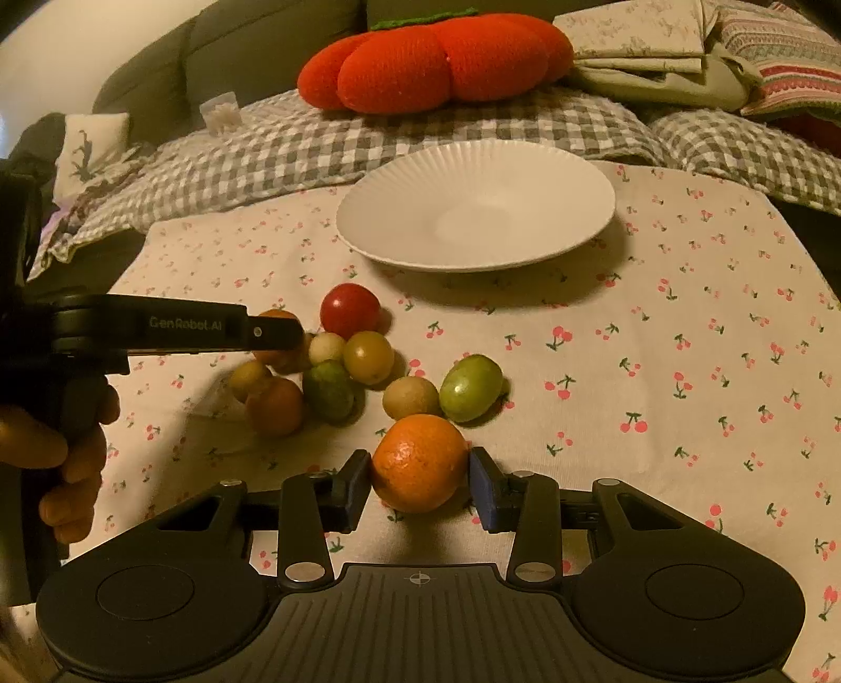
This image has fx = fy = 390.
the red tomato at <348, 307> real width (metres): 0.038
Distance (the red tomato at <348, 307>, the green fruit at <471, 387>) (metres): 0.097
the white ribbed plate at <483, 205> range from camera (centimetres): 31.9
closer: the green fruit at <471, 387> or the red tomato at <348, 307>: green fruit
